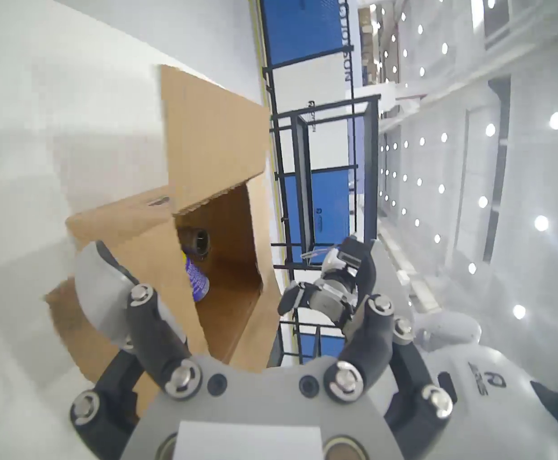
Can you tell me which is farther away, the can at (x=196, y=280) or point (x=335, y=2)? point (x=335, y=2)
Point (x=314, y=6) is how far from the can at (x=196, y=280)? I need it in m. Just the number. 3.80
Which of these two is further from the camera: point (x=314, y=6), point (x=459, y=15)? point (x=459, y=15)
